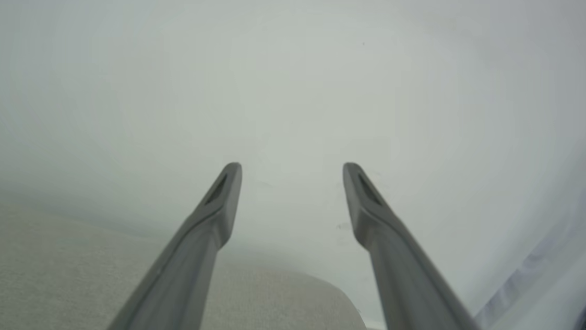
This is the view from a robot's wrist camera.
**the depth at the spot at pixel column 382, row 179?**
54.0 cm

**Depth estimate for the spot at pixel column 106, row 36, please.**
40.3 cm

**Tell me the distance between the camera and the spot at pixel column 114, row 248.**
35.2 cm

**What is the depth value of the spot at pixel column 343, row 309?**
41.3 cm

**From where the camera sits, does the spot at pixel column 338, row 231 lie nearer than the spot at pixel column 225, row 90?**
No

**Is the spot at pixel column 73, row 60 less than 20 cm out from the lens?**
No

